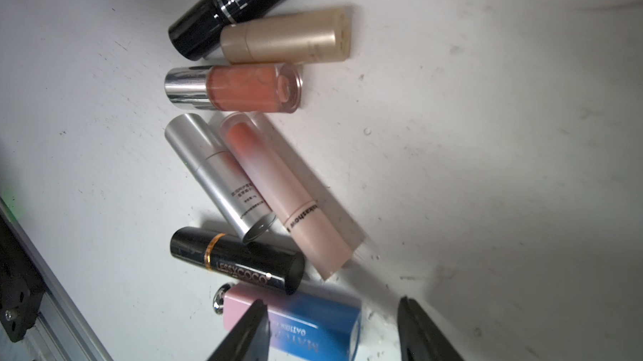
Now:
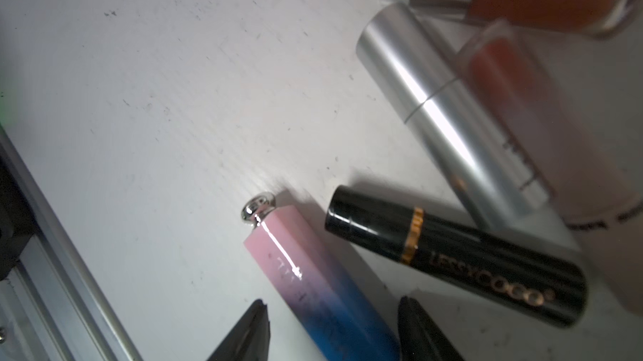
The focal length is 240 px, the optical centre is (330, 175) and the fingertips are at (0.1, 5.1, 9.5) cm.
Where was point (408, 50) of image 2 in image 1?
[187, 140]
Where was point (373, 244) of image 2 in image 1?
[194, 261]
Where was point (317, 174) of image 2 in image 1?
[184, 220]
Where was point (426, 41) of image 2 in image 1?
[201, 132]
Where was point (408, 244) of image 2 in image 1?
[205, 259]
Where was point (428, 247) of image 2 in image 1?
[214, 259]
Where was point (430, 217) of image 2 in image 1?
[220, 239]
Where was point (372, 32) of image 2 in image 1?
[169, 131]
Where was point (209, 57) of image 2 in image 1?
[118, 153]
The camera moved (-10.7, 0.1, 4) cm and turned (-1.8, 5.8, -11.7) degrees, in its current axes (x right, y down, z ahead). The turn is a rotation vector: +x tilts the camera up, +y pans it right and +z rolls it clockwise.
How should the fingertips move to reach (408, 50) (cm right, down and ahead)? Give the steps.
Match in image 1: (187, 140)
Lens distortion: small
Without the rotation = (187, 140) rotated by (1.8, -5.8, 11.7) degrees = (163, 97)
Disparity in x = 163 - 408 = -245 px
Pixels from centre = 163 - 330 = -167 px
Depth = (focal length × move right - pixels from centre × move ahead) / disparity = (240 × (-10.7) - (-167) × 4) / (-245) = (-2568 - (-668)) / (-245) = -1900 / (-245) = 7.8 cm
Right of the camera ≈ 2.5 cm
Down from the camera ≈ -3.8 cm
From the fingertips = (right, down, depth) - fingertips = (2.5, -3.8, 7.8) - (0.1, 5.1, 9.5) = (2.4, -8.9, -1.7) cm
Between the fingers? no
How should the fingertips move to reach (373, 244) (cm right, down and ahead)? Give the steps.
Match in image 1: (194, 261)
Lens distortion: small
Without the rotation = (194, 261) rotated by (1.8, -5.8, 11.7) degrees = (146, 225)
Disparity in x = 146 - 373 = -227 px
Pixels from centre = 146 - 330 = -184 px
Depth = (focal length × move right - pixels from centre × move ahead) / disparity = (240 × (-10.7) - (-184) × 4) / (-227) = (-2568 - (-736)) / (-227) = -1832 / (-227) = 8.1 cm
Right of the camera = (x - centre x) × depth / focal length = (373 - 330) × 8.1 / 240 = 1.5 cm
Down from the camera = (y - centre y) × depth / focal length = (244 - 175) × 8.1 / 240 = 2.3 cm
From the fingertips = (right, down, depth) - fingertips = (1.5, 2.3, 8.1) - (0.1, 5.1, 9.5) = (1.4, -2.8, -1.4) cm
Between the fingers? no
